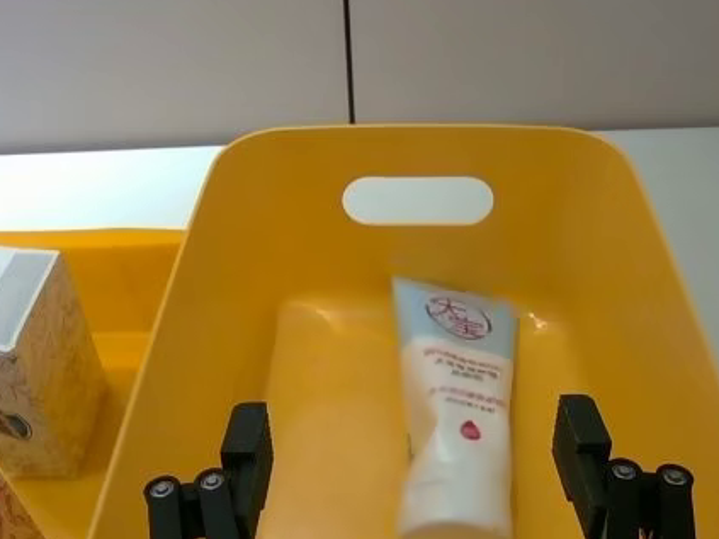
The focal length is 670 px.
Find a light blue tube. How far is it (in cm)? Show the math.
Position in the image: (456, 414)
Edge pixels: (408, 418), (510, 418)
Span in the image = 510 - 408 = 102 px
Actual span ~ 5.2 cm
Depth = focal length * actual span / span in the image = 670 * 5.2 / 102 = 34.2 cm
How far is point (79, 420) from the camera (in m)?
0.336
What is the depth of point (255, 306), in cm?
37.8
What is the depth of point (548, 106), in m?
0.520
